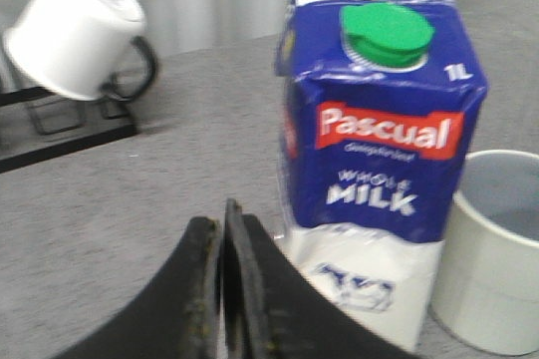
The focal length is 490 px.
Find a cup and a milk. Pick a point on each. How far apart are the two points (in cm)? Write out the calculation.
Cup: at (491, 253), depth ≈ 24.3 cm
Milk: at (379, 170), depth ≈ 19.9 cm
Difference in the image plane ≈ 8.2 cm
Depth difference = 24.3 − 19.9 = 4.4 cm
Straight-line distance = √(difference in the image plane² + depth difference²) = √(8.2² + 4.4²) = 9.3 cm
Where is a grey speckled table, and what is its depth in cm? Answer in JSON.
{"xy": [82, 219], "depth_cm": 40.0}
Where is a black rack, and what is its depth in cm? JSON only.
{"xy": [22, 133], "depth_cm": 50.2}
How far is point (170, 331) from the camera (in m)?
0.069
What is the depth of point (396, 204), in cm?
20.5
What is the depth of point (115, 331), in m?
0.068
